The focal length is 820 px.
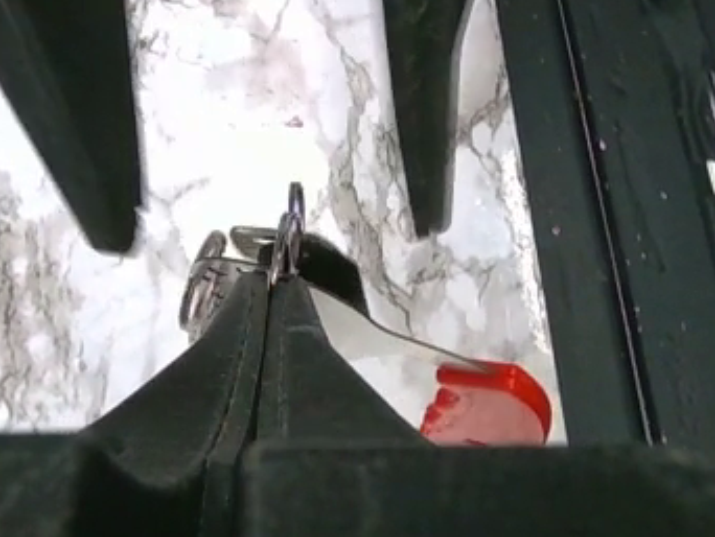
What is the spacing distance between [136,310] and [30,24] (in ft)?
0.98

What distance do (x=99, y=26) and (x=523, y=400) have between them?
114mm

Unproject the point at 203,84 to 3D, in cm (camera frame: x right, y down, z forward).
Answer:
(-8.0, -9.5, 41.4)

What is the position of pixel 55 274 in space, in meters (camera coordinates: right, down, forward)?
(-0.146, 0.003, 0.388)

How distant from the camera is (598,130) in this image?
1.322ft

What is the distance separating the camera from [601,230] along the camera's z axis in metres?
0.39

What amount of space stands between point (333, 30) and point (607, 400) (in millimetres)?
224

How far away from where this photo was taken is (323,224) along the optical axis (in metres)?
0.39

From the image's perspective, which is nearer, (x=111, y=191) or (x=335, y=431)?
(x=335, y=431)

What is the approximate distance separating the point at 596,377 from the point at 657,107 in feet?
0.45

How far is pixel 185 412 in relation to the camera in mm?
87

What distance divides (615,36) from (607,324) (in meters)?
0.15

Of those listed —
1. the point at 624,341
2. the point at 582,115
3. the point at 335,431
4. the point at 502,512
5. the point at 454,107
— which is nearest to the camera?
the point at 502,512

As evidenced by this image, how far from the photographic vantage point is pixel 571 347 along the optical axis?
37.6 cm

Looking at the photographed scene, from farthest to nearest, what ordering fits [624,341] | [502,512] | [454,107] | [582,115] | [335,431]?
[582,115] → [624,341] → [454,107] → [335,431] → [502,512]

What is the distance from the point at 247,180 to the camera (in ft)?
1.31

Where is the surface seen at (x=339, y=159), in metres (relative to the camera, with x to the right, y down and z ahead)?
(-0.009, -0.054, 0.401)

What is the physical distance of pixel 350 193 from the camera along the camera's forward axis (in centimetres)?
39.6

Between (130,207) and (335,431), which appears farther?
(130,207)

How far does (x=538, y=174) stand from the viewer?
398mm

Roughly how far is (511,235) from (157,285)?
0.17 m

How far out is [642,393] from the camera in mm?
373

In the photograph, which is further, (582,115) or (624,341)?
(582,115)
